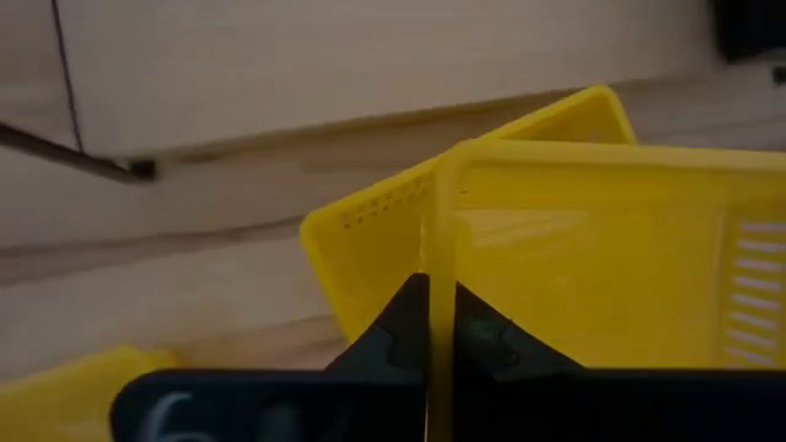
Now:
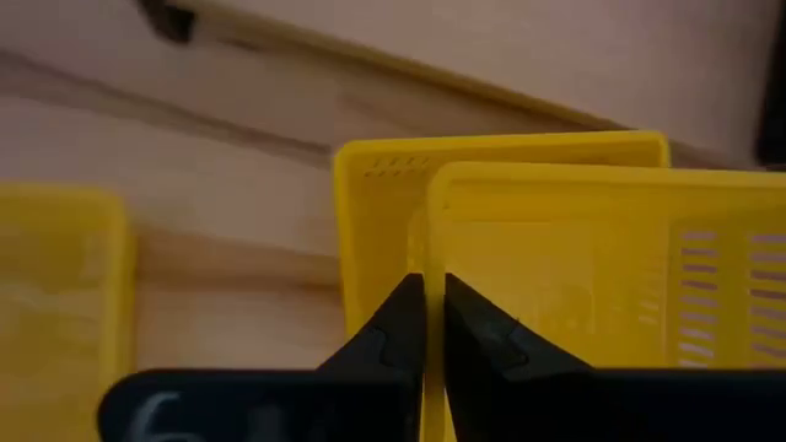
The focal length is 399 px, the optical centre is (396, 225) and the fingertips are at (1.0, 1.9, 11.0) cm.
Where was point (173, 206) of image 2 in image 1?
[195, 319]
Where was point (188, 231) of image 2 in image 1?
[215, 334]
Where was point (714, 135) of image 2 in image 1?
[667, 59]
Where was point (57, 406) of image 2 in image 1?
out of view
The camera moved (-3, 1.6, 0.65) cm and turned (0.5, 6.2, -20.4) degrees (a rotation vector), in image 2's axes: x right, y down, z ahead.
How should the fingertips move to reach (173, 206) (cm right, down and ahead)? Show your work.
Same point in image 1: (195, 319)
Lens distortion: small
Without the rotation = (195, 319) rotated by (-0.5, -6.2, 20.4) degrees = (115, 240)
Parallax in x = 115 - 173 = -58 px
Pixels from centre = 115 - 396 = -281 px
Depth = (focal length · move right - pixels from centre · move ahead) / parallax = (399 · (-3) - (-281) · 0.65) / (-58) = (-1197 - (-182.65)) / (-58) = -1014.35 / (-58) = 17.5 cm
Right of the camera = (x - centre x) · depth / focal length = (173 - 396) · 17.5 / 399 = -9.8 cm
Down from the camera = (y - centre y) · depth / focal length = (206 - 225) · 17.5 / 399 = -0.8 cm
Offset = (right, down, depth) - fingertips = (-9.8, -0.8, 17.5) - (1.0, 1.9, 11.0) = (-10.8, -2.7, 6.5) cm
Between the fingers? no
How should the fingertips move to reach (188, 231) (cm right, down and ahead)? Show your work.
Same point in image 1: (215, 334)
Lens distortion: small
Without the rotation = (215, 334) rotated by (-0.5, -6.2, 20.4) degrees = (131, 262)
Parallax in x = 131 - 188 = -57 px
Pixels from centre = 131 - 396 = -265 px
Depth = (focal length · move right - pixels from centre · move ahead) / parallax = (399 · (-3) - (-265) · 0.65) / (-57) = (-1197 - (-172.25)) / (-57) = -1024.75 / (-57) = 18.0 cm
Right of the camera = (x - centre x) · depth / focal length = (188 - 396) · 18.0 / 399 = -9.4 cm
Down from the camera = (y - centre y) · depth / focal length = (231 - 225) · 18.0 / 399 = 0.3 cm
Offset = (right, down, depth) - fingertips = (-9.4, 0.3, 18.0) - (1.0, 1.9, 11.0) = (-10.4, -1.6, 7.0) cm
Between the fingers? no
